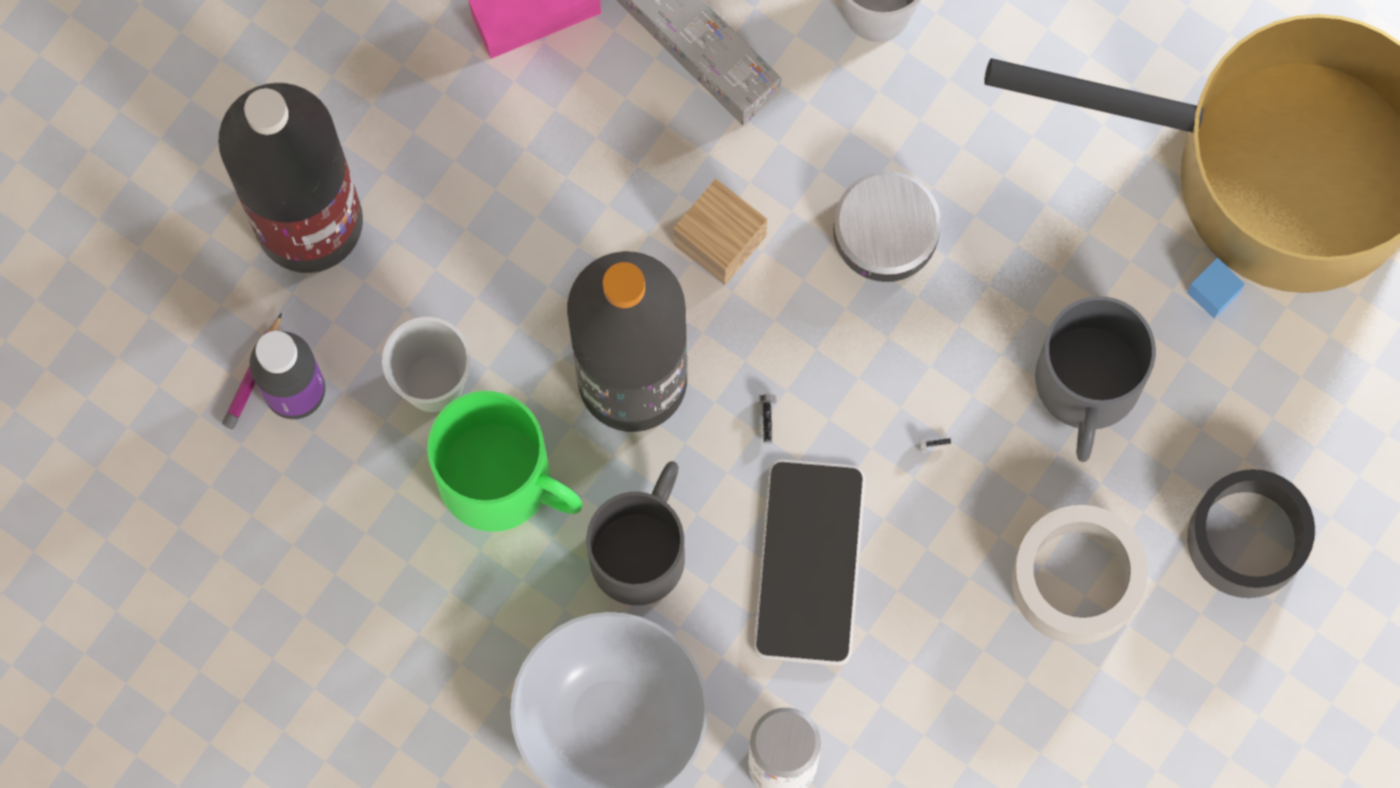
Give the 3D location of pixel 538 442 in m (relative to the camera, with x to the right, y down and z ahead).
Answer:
(-0.126, 0.038, 3.041)

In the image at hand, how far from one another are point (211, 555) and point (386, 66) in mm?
424

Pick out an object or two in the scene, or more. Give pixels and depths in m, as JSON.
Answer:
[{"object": "pot", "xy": [1277, 148], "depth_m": 3.137}, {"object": "cup", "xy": [427, 362], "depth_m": 3.100}]

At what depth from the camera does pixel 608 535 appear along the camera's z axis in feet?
10.070

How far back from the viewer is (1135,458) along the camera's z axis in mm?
3086

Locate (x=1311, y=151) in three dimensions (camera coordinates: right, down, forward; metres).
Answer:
(0.493, -0.196, 3.136)

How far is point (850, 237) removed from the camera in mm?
3090

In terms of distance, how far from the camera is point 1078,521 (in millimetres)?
3026

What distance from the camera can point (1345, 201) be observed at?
3.127 metres

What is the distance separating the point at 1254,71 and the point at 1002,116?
0.681ft

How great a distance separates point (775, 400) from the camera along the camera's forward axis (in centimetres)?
308.5

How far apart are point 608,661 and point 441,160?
432 millimetres

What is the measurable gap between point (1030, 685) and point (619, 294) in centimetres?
50.3

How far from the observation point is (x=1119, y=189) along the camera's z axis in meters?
3.134

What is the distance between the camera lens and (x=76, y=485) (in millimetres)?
3083
